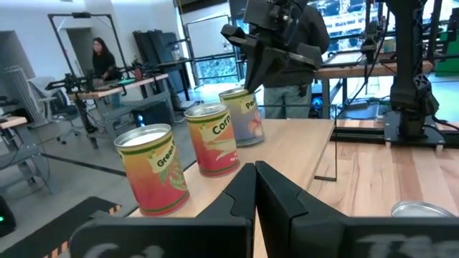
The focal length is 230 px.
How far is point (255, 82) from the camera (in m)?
0.394
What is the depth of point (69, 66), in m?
3.812
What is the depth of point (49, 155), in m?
3.564
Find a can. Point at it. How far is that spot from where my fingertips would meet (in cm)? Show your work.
Where the fingertips would meet: pixel (253, 171), depth ≈ 11.0 cm
Can: pixel (145, 144), depth ≈ 25.4 cm
Forward = object depth − fingertip depth = 25.4 − 11.0 = 14.4 cm
Right of the fingertips ≈ -10.4 cm
Down from the fingertips ≈ -0.5 cm
Straight-line distance = √(forward² + right² + down²) = √(14.4² + (-10.4)² + (-0.5)²) = 17.8 cm
